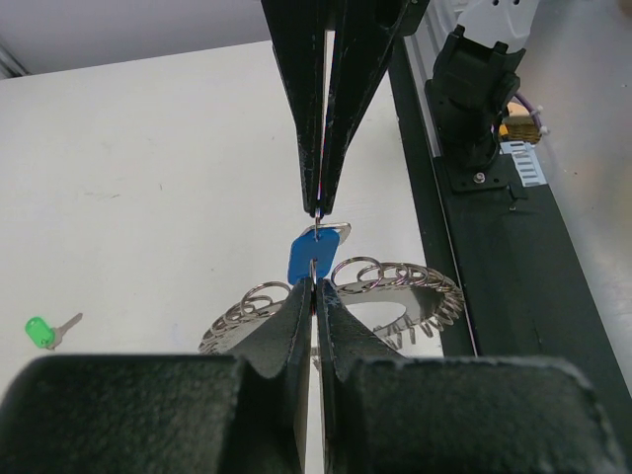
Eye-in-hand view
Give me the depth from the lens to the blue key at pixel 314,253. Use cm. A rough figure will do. That's 17 cm.
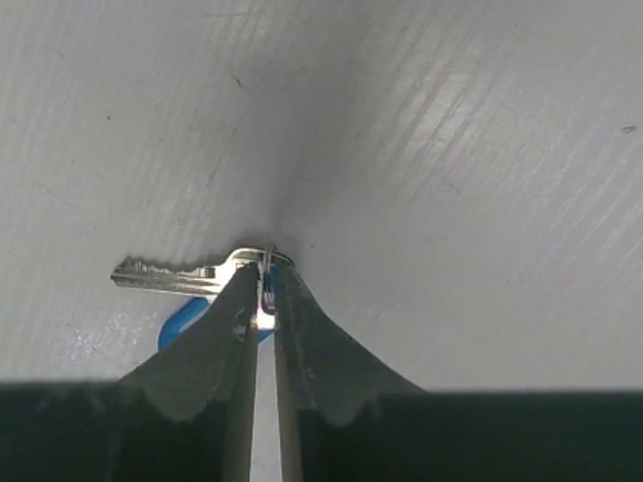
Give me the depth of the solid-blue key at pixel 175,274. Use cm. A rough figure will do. That's 17 cm.
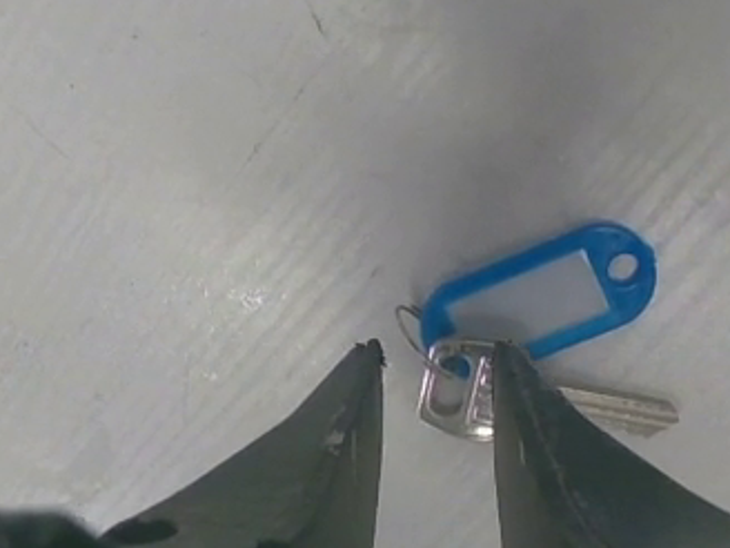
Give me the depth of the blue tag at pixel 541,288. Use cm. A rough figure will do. That's 17 cm.
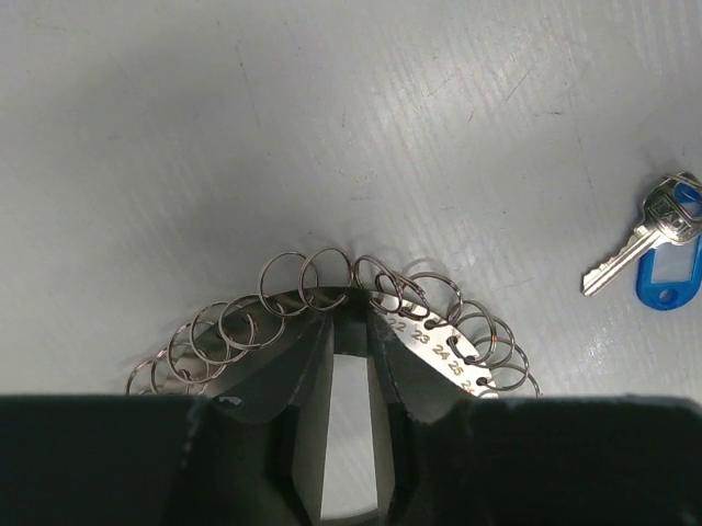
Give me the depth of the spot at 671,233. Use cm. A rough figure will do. That's 15 cm.
